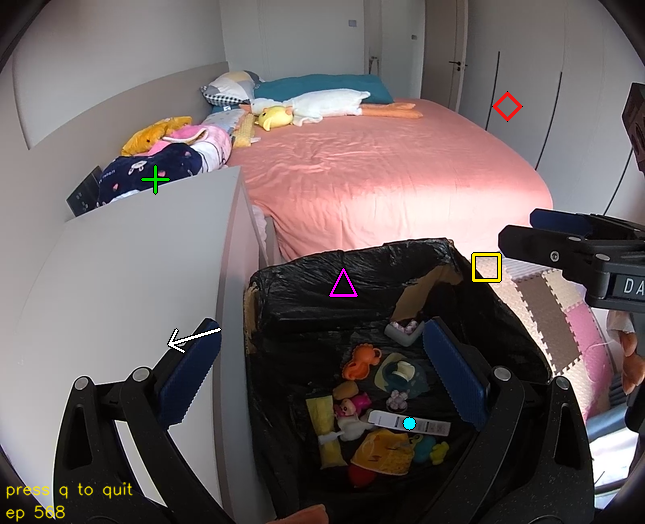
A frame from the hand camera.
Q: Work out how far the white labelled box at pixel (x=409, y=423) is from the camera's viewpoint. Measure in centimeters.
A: 32 centimeters.
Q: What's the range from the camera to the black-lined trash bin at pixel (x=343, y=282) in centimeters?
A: About 36 centimeters.
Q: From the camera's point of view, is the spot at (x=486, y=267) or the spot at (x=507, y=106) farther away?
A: The spot at (x=507, y=106) is the farther one.
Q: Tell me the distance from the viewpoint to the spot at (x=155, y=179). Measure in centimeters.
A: Somewhere near 44 centimeters.
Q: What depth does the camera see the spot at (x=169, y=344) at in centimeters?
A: I'd estimate 17 centimeters.
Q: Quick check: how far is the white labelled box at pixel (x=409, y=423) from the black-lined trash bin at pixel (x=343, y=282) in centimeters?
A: Somewhere around 26 centimeters.
